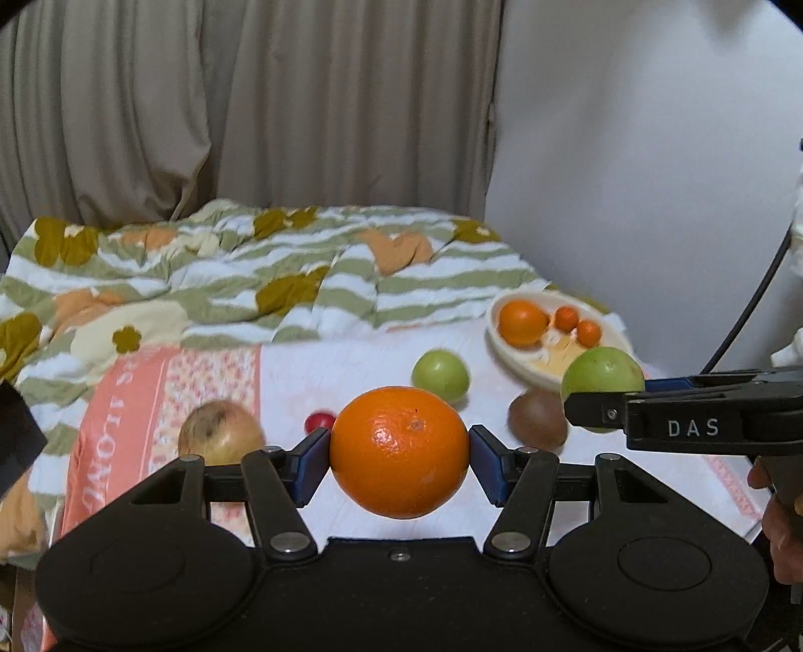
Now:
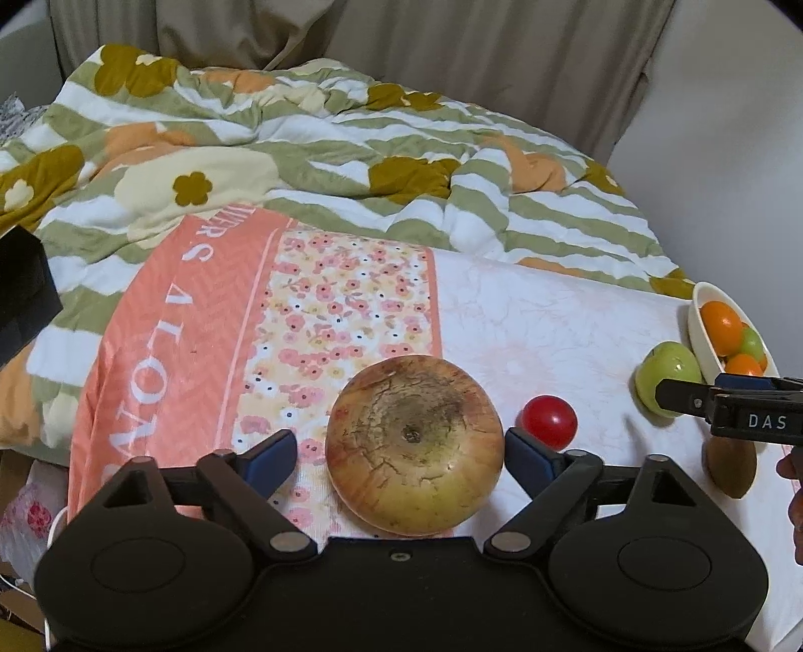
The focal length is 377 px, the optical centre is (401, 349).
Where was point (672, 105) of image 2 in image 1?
[520, 139]
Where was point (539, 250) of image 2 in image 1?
[406, 318]
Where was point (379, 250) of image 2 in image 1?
[227, 354]
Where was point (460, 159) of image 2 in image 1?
[331, 263]
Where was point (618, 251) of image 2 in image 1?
[485, 293]
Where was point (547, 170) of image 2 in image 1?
[412, 246]
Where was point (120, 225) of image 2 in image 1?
[79, 375]
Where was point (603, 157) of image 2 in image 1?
[478, 209]
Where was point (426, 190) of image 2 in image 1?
[301, 299]
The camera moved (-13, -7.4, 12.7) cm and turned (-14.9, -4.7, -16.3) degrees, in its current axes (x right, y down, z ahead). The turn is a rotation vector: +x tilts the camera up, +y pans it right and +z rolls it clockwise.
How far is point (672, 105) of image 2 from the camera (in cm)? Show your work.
In image 1: (520, 139)
Lens distortion: too large to triangulate
Depth: about 78.8 cm
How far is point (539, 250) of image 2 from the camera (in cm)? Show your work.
In image 1: (406, 318)
Lens distortion: too large to triangulate
Depth: about 63.6 cm
